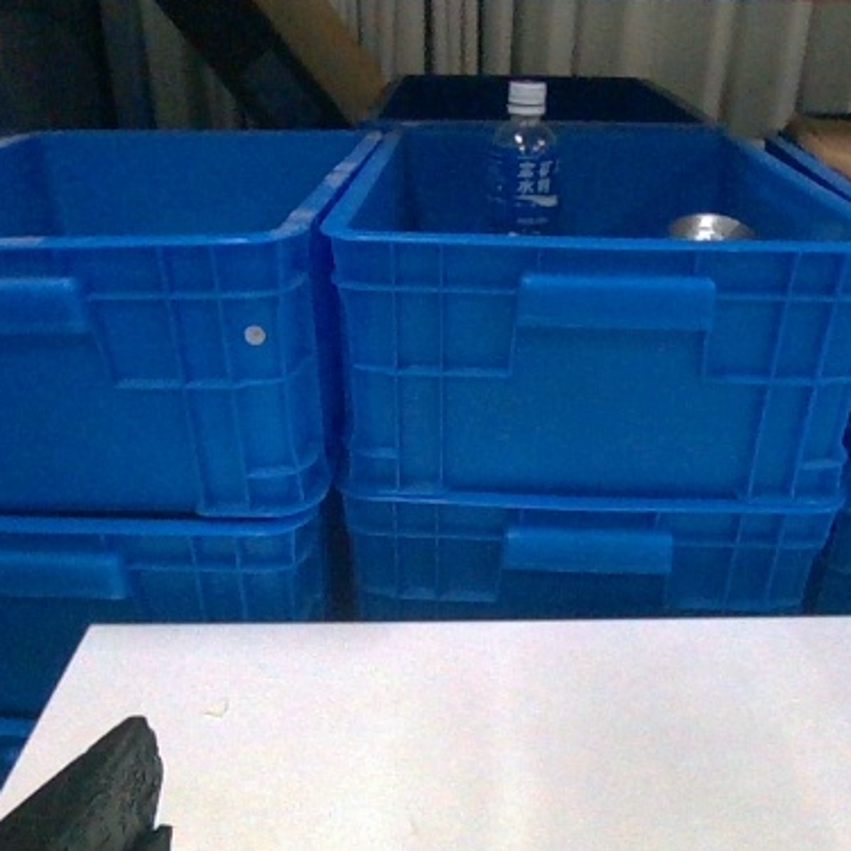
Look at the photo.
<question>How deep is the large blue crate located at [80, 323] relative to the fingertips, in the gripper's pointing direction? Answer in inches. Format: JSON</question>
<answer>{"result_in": 14.8}</answer>
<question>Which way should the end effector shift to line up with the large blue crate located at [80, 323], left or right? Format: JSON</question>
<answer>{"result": "left"}</answer>
